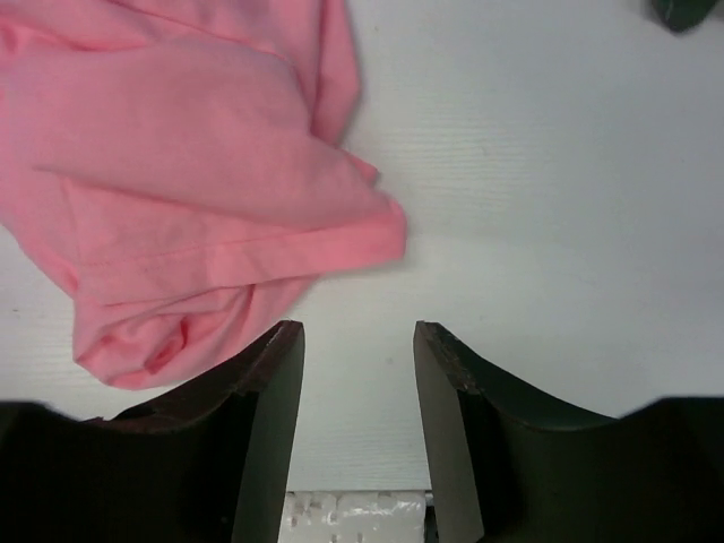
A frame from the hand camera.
Compute the depth of the spot at (x=148, y=39) in camera coordinates. [inches] 8.2 in
The spot at (x=218, y=130): more than 4 in from the lens or not? True or false? True
Say whether the spot at (x=410, y=492) is located less than 5.2 in from the camera that shot this. True or false? False
Which of these two is further from the camera: the spot at (x=40, y=197), the spot at (x=705, y=39)? The spot at (x=705, y=39)
Along the optical axis, what's the offset from the spot at (x=273, y=351) to the spot at (x=636, y=31)? [inches] 5.7 in
How far is the spot at (x=218, y=130) to the spot at (x=705, y=39)? [inches] 11.2 in
